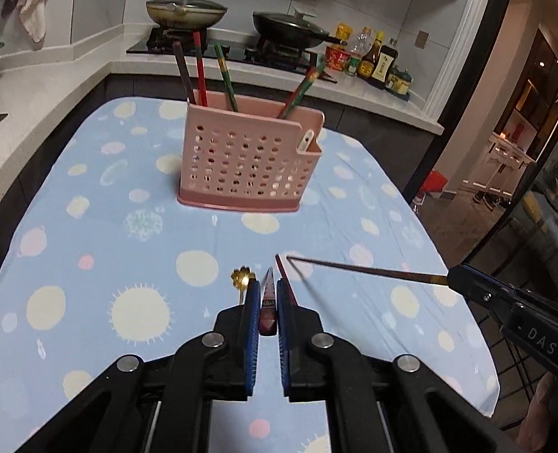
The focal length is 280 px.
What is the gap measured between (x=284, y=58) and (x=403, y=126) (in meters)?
0.56

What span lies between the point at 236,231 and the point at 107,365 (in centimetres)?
23.1

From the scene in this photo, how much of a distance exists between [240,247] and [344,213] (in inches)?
7.96

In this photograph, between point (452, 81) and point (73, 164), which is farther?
point (452, 81)

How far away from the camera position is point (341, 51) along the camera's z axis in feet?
3.63

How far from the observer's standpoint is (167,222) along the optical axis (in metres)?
0.34

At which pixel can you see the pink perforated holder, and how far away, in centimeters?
(247, 165), 34.6 centimeters

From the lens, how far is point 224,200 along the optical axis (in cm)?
38.1

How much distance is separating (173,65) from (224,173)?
1.839ft

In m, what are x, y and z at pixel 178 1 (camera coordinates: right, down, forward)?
(-0.348, -0.795, 0.693)

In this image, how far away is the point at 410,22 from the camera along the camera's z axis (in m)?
1.11

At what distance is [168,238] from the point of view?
0.32 metres

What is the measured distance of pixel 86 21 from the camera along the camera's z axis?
0.55 metres

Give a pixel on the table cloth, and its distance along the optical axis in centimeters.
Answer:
[96, 237], 28.3 centimeters

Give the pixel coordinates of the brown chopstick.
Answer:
(363, 269)

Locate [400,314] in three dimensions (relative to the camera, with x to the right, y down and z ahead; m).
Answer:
(0.167, 0.122, 0.343)

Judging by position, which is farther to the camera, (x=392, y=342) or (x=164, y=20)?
(x=164, y=20)

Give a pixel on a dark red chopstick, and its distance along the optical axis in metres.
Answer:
(282, 270), 0.339 metres

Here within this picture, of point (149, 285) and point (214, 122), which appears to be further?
point (214, 122)

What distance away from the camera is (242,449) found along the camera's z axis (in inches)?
7.27

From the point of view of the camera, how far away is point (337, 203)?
1.578 ft
